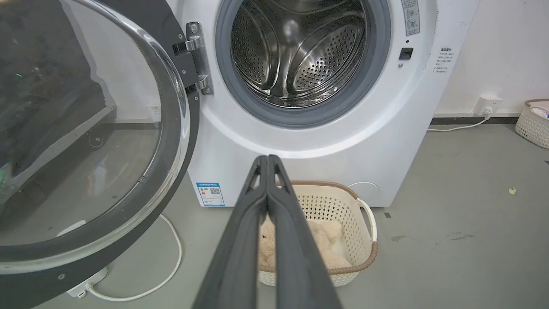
<question>In this picture, how far from the camera is the point at (186, 193)? Report lengths in cm. Say it as you would aloud.</question>
<answer>seventy-seven centimetres</answer>
<question>In this picture, how far from the camera is the point at (449, 217)? Report lengths in cm. Say it as you would aloud.</question>
<answer>sixty-four centimetres</answer>
<question>In this picture, how far from the camera is the point at (422, 215)? Report lengths in cm. Say it as you would aloud.</question>
<answer>sixty-six centimetres</answer>
<question>In this picture, how far from the camera is the point at (414, 104)? Report lengths in cm. Say it as you would aloud.</question>
<answer>forty-four centimetres</answer>
<question>In this picture, how far from the camera is the point at (228, 83)? Report lengths in cm. Say it as you would aloud.</question>
<answer>forty-five centimetres</answer>
